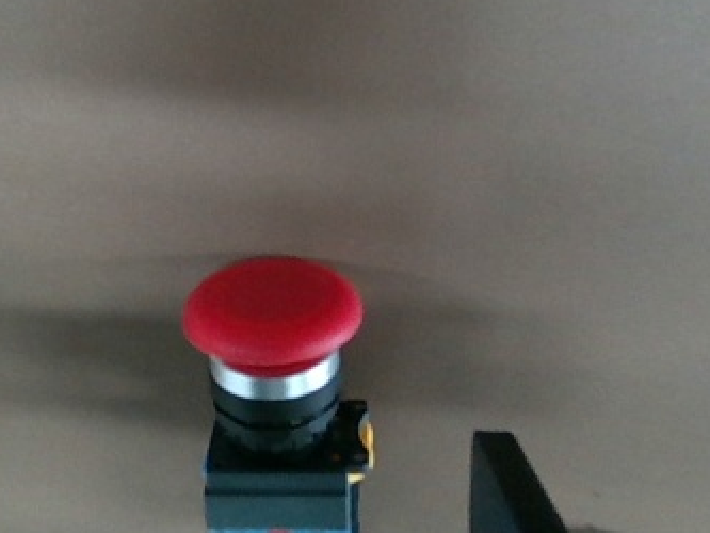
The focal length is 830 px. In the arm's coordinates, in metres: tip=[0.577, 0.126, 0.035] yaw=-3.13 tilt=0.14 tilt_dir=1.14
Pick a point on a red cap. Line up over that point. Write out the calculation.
Red cap: at (276, 314)
Spot straight below the gripper: (243, 416)
Error right in the image ~ 0.007 m
Error up in the image ~ 0.022 m
Image right, in the arm's axes = (cos(yaw), sin(yaw)) = (cos(-3.13), sin(-3.13)) = (-1.000, -0.012)
Image up, in the arm's axes = (-sin(yaw), cos(yaw)) = (0.012, -1.000)
Move = error right * image right + error up * image up = 0.007 * (-1.000, -0.012) + 0.022 * (0.012, -1.000) = (-0.007, -0.022) m
Goal = tip + move = (0.577, 0.126) + (-0.007, -0.022) = (0.570, 0.104) m
Length of the move = sqrt((-0.007)**2 + (-0.022)**2) = 0.023 m
Lined up already (within 0.02 m)? 0.023 >= 0.02, so no
